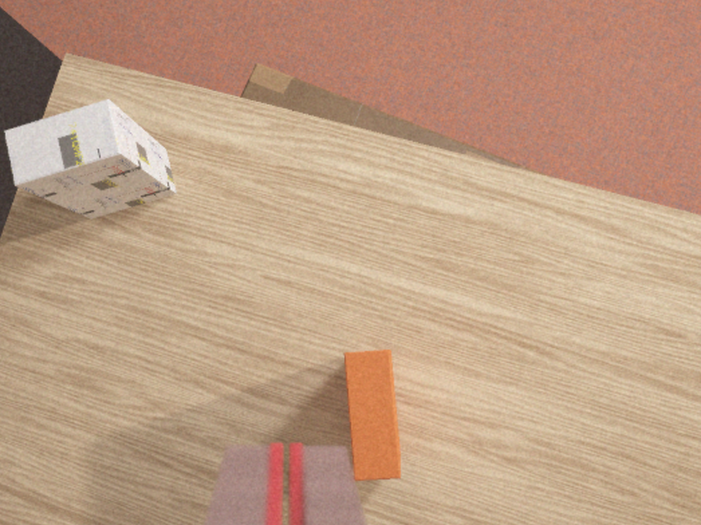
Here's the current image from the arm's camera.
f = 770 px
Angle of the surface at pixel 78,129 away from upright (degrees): 90 deg
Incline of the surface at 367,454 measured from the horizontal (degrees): 0 deg
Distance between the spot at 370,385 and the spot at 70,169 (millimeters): 206 mm
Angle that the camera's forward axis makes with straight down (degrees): 8 deg
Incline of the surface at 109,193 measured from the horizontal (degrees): 90 deg
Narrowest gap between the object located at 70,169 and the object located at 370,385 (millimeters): 165 mm
